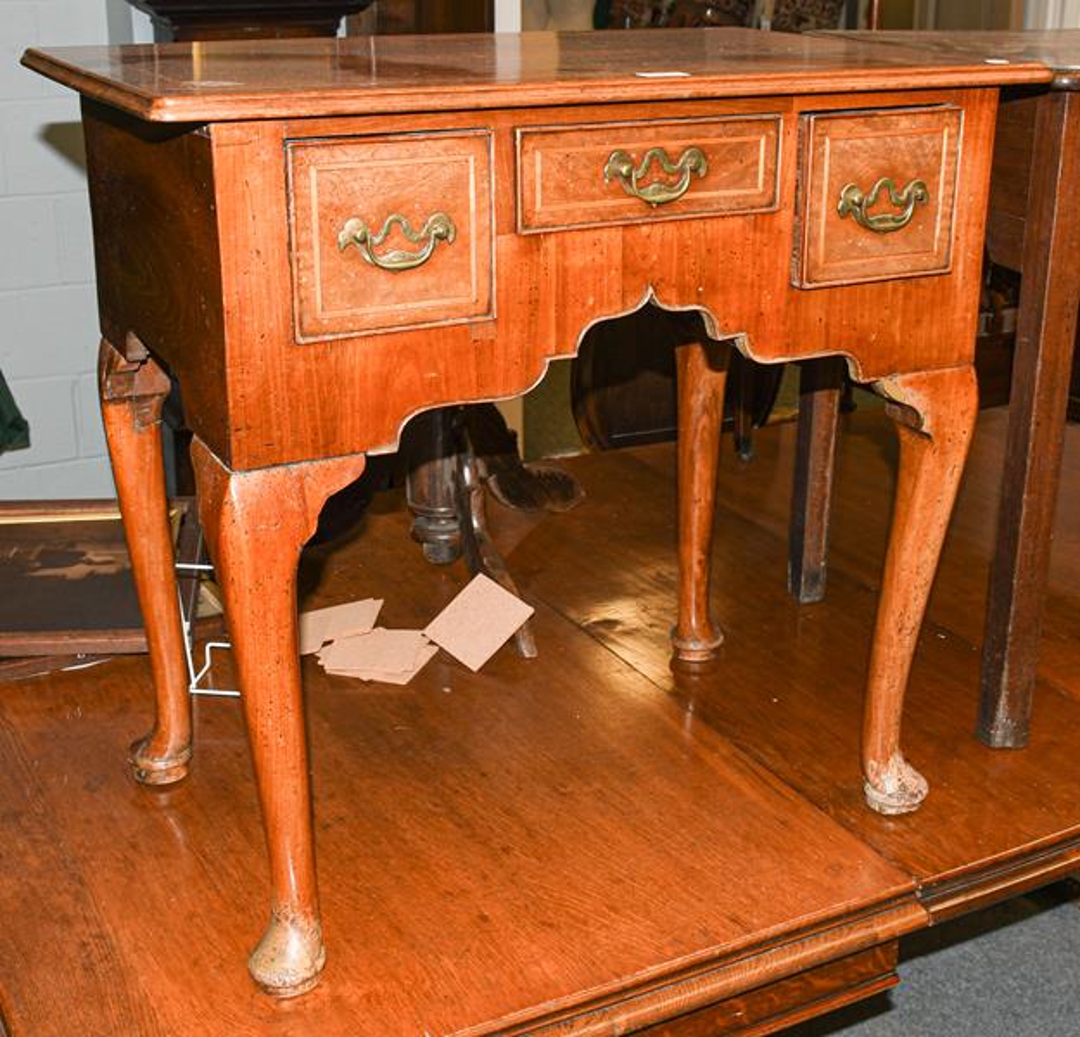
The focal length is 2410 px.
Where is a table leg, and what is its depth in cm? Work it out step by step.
Pixel: (270, 678)
Edge pixels: (260, 470), (291, 994)
Size in the image = sqrt((291 - 260)^2 + (994 - 470)^2) = 525 px
Actual size ≈ 41.1 cm
Depth = focal length * actual size / size in the image = 2410 * 41.1 / 525 = 188.7 cm
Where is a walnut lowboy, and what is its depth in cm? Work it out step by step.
Pixel: (496, 279)
Edge pixels: (102, 396), (980, 189)
Size in the image = sqrt((980 - 102)^2 + (396 - 189)^2) = 902 px
Actual size ≈ 72.0 cm
Depth = focal length * actual size / size in the image = 2410 * 72.0 / 902 = 192.4 cm
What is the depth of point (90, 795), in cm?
227.3
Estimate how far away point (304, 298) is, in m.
1.814
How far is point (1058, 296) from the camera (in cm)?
221.6
